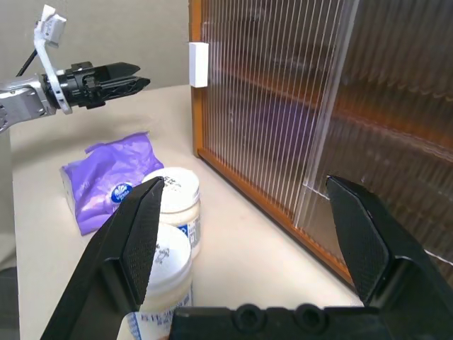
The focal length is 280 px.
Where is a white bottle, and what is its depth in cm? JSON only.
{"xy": [180, 205], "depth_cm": 24.7}
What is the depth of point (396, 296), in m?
0.07
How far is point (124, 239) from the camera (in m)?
0.07
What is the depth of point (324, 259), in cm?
28.8
